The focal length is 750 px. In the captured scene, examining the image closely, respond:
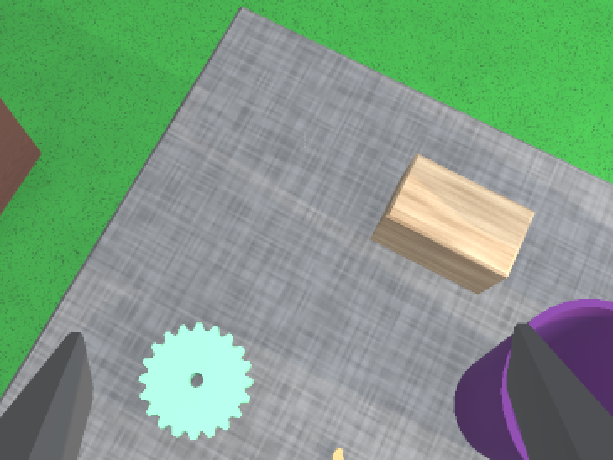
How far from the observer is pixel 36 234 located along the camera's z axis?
1080 mm

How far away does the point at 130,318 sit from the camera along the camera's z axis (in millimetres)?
362

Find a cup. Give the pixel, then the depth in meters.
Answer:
[610, 370], 0.312 meters

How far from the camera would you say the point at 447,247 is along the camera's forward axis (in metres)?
0.335

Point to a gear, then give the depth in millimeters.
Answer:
(178, 375), 342 millimeters

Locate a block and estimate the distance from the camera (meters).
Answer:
(452,225), 0.337 meters

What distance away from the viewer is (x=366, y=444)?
1.168 feet

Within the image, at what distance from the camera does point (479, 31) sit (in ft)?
3.998
